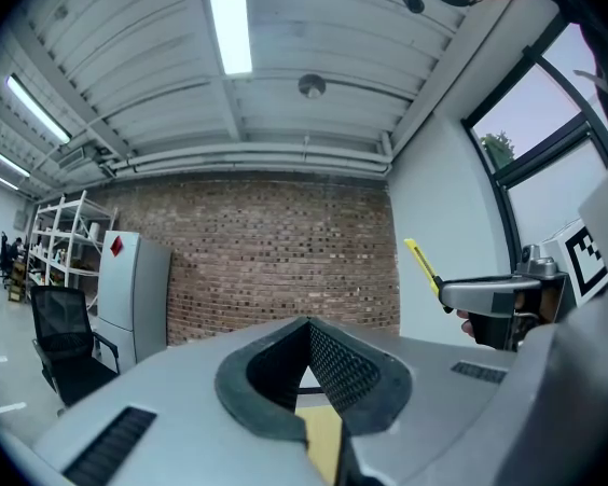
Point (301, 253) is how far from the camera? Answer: 1.66 m
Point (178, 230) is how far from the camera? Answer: 1.58 m
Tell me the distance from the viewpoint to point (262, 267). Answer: 1.60 m
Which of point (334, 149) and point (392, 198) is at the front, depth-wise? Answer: Point (334, 149)
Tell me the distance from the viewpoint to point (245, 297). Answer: 1.52 m
